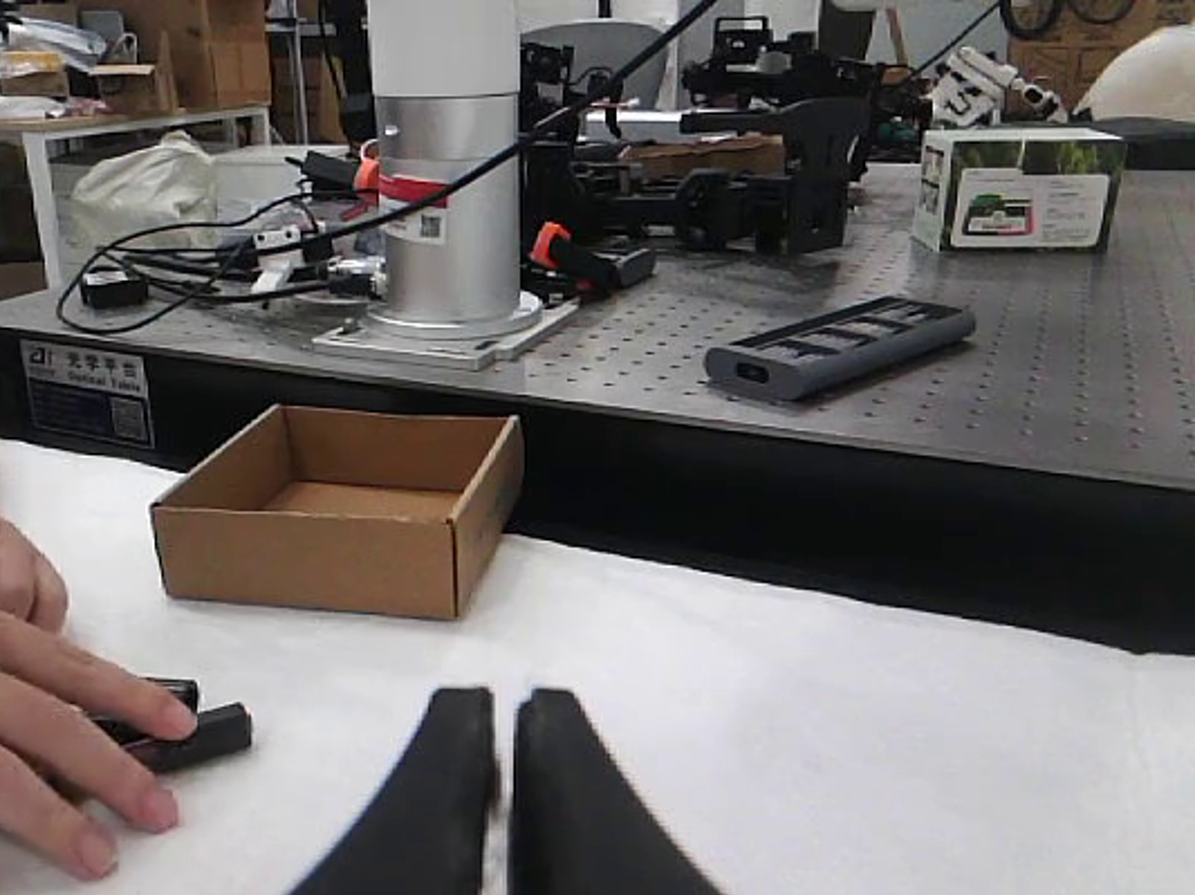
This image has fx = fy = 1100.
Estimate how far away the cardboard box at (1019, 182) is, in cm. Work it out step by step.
Actual size: about 9.3 cm
Edge pixels: (1019, 128), (1019, 247)
Size in the image = 247 - 128 = 119 px
Distance = focal length * actual size / size in the image = 1100 * 9.3 / 119 = 86.0 cm
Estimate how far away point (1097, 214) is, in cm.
88.6
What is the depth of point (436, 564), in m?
0.501
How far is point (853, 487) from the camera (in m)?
0.588
